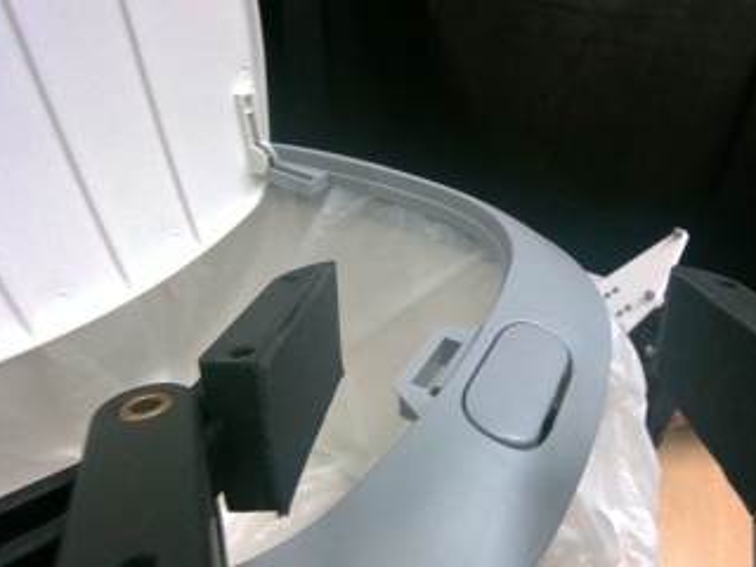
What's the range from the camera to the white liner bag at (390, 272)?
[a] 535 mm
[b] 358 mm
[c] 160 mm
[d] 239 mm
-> [d] 239 mm
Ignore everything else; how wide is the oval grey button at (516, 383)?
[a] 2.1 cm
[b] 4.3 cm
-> [a] 2.1 cm
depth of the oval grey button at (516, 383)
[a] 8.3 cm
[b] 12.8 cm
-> [b] 12.8 cm
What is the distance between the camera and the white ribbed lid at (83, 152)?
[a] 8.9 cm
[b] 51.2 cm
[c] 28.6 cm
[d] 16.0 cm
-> [d] 16.0 cm
